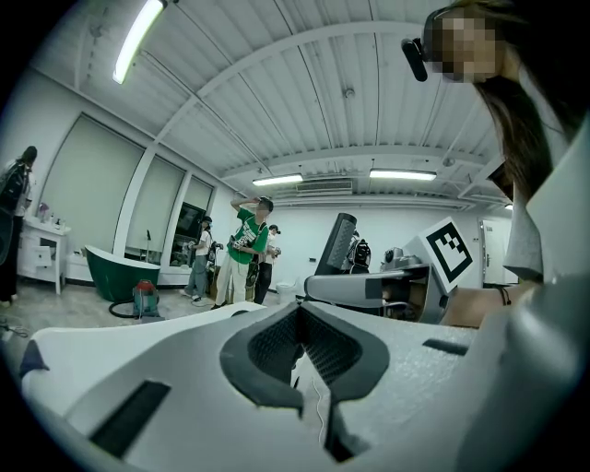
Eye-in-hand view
relative depth the spot at column 289, row 204 wrt the spot at column 372, row 125 = 2.25 m
the spot at column 296, row 264 camera range = 3.75 m
camera range to the spot at column 225, row 207 = 3.65 m
the spot at column 383, row 154 rearward offset from the spot at column 375, row 117 = 0.42 m
